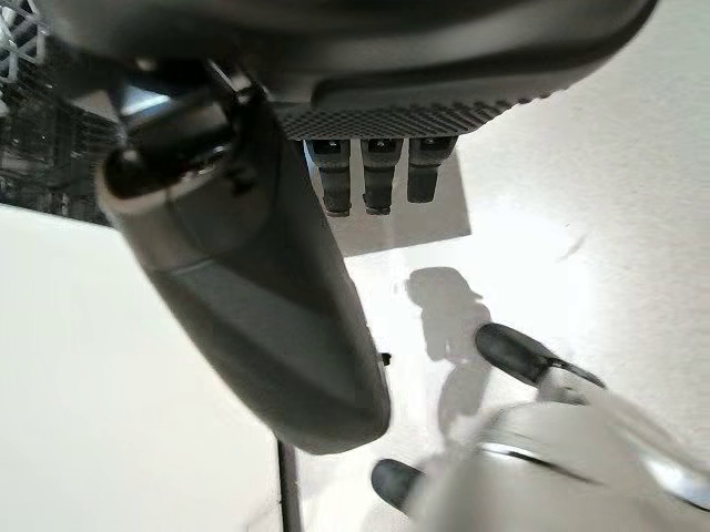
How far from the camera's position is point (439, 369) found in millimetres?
645

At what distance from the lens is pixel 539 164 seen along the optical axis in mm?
637

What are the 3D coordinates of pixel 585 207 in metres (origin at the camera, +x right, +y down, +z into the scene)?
(0.417, -0.125, 0.603)

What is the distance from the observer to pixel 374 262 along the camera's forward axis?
0.724m

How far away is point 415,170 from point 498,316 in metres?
0.540

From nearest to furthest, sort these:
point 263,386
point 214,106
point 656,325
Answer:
point 214,106, point 263,386, point 656,325

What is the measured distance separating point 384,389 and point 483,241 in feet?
2.034

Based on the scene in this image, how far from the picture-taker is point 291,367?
6.6 centimetres

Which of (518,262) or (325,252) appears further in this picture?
(518,262)

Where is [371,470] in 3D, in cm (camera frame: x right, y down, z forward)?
(3.5, 38.3, 66.4)

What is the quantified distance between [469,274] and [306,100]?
63.8 cm

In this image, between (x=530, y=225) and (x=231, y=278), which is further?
(x=530, y=225)

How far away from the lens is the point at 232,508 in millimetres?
547

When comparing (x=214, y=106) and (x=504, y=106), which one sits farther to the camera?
(x=504, y=106)

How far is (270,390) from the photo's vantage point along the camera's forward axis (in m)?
0.068

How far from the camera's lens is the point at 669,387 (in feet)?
1.774

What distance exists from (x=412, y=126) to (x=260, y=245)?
2.10 inches

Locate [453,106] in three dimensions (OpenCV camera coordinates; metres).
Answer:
(0.021, -0.036, 0.072)

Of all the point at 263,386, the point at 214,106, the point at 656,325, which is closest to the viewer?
the point at 214,106

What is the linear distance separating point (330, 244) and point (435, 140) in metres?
0.080

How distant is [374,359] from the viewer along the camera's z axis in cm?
8.5

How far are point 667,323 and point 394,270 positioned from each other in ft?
1.541

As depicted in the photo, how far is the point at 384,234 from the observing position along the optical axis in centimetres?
72.3
